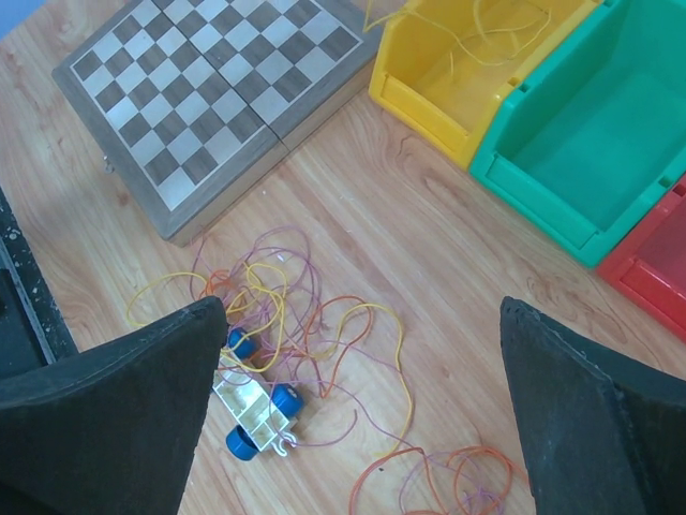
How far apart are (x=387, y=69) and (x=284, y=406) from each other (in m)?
0.29

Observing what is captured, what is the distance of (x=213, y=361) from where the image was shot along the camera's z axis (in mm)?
142

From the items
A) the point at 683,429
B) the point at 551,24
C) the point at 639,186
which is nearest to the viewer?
the point at 683,429

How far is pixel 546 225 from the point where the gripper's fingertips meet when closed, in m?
0.23

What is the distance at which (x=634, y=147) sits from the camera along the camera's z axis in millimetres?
355

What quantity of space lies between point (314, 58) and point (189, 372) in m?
0.39

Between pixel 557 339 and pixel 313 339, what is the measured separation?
1.010ft

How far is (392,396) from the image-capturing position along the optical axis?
14.24 inches

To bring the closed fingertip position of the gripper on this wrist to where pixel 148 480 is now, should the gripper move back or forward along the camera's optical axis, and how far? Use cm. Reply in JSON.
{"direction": "back", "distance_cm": 4.6}

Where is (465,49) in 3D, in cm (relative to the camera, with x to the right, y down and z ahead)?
(11.6, -19.6, 42.4)

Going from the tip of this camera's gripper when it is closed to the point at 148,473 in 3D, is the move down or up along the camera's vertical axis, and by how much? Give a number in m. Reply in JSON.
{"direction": "down", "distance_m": 0.030}

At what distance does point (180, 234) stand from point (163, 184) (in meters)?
0.06

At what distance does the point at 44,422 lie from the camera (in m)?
0.07

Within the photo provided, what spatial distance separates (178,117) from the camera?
475 millimetres

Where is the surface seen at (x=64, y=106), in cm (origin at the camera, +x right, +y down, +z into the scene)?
(-33.0, -17.9, 56.7)

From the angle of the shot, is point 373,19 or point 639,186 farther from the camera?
point 373,19

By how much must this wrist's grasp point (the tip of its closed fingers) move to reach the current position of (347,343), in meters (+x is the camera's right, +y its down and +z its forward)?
(0.000, 0.054, 0.234)

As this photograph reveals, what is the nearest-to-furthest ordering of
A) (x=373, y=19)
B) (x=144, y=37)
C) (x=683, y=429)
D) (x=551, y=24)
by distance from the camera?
(x=683, y=429) < (x=551, y=24) < (x=373, y=19) < (x=144, y=37)

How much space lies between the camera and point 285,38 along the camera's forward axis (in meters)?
0.46

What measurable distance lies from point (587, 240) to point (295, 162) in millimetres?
270

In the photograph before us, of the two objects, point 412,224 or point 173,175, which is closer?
point 412,224

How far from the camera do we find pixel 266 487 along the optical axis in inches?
14.64

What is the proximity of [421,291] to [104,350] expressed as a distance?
0.983 ft

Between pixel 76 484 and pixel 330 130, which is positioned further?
pixel 330 130

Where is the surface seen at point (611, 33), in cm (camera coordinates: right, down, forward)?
(20.8, -17.3, 33.8)

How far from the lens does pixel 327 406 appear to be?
37.5 centimetres

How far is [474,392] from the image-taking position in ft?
1.13
